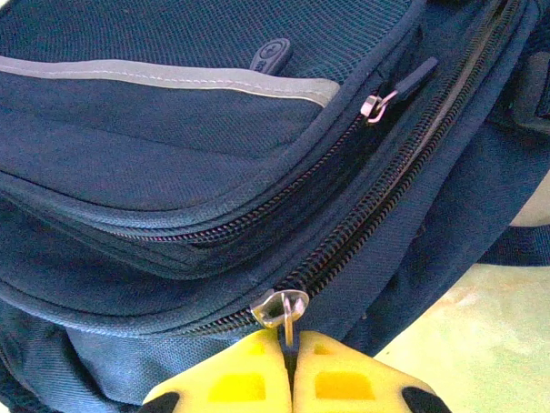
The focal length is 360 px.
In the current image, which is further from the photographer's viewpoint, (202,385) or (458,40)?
(458,40)

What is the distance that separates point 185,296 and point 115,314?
0.020 m

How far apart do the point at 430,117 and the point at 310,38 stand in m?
0.044

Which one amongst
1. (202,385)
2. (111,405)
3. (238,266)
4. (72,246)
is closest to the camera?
(202,385)

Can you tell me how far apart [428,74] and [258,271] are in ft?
0.259

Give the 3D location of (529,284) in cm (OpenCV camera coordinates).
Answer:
(13.6, 4.1, 18.3)

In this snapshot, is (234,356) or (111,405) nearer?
(234,356)

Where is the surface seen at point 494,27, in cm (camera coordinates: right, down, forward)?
(7.5, -6.1, 11.9)

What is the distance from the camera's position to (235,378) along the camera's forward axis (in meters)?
0.070

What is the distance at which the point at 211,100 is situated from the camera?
107mm

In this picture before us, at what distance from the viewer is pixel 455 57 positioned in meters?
0.112

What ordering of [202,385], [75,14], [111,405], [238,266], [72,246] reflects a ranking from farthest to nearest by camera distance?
[75,14] > [111,405] > [72,246] > [238,266] > [202,385]

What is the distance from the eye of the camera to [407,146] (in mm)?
99

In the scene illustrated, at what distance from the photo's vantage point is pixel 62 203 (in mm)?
96

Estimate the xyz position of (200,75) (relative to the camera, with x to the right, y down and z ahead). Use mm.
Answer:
(-24, -41, 114)

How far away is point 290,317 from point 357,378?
0.019m

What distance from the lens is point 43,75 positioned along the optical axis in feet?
0.473

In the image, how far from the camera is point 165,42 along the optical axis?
0.132m

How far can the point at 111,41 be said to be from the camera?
144mm

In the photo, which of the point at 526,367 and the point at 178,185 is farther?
the point at 526,367

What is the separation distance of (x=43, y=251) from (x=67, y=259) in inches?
0.45

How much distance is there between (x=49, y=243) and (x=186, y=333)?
0.063 m

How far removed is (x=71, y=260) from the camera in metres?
0.110
